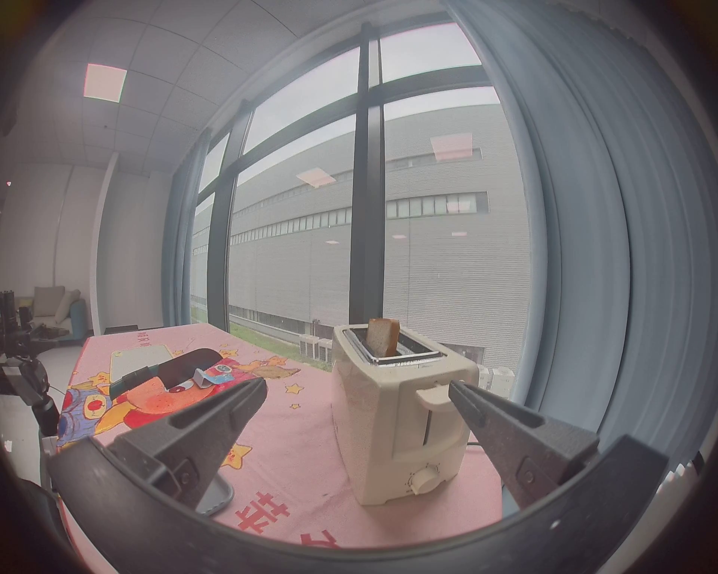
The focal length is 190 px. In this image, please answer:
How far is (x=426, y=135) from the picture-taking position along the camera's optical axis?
709 millimetres

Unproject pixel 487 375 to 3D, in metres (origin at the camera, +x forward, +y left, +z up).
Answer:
(0.613, -0.482, -0.330)

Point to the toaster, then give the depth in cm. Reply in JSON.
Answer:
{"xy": [400, 410], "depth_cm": 14.3}

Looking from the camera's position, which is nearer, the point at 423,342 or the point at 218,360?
the point at 423,342

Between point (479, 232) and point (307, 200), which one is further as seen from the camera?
point (307, 200)

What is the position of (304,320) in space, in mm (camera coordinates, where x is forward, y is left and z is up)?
(1103, 308, -196)

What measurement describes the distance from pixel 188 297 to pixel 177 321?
29.8 cm

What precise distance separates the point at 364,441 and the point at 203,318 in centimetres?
235.5

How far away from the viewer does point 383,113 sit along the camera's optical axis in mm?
797

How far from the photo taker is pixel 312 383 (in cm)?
42.8

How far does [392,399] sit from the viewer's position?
14.3 centimetres

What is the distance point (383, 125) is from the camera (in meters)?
0.79

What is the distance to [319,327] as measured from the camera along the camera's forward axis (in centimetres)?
105.0

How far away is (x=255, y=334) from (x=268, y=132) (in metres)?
1.70

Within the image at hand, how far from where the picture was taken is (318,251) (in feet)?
3.42

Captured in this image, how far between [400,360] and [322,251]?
2.958 feet

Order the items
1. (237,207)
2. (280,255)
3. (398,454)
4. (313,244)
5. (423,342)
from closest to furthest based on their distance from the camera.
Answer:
(398,454)
(423,342)
(313,244)
(280,255)
(237,207)

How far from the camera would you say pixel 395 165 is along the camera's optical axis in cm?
78.4
